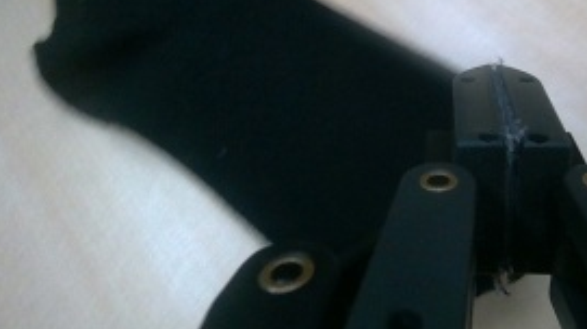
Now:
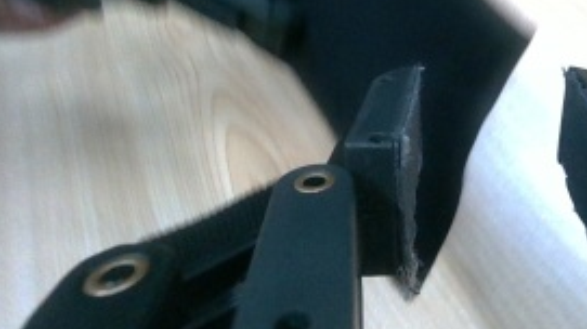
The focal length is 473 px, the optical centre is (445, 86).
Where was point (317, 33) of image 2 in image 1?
moved
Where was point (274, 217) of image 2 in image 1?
on the gripper
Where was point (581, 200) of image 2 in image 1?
on the gripper
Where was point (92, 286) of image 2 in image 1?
on the gripper
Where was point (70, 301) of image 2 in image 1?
on the gripper
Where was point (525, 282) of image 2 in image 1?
out of view
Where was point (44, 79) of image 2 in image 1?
out of view
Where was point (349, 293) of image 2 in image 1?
on the gripper
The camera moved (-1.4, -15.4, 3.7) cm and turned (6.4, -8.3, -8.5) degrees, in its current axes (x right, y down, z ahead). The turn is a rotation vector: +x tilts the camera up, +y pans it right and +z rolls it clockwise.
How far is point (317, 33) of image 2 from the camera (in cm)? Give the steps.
Same point in image 1: it moved, so can't triangulate
Depth ≈ 15.8 cm
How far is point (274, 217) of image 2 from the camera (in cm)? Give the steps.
Same point in image 1: it moves with the camera, so can't triangulate
Depth ≈ 6.2 cm
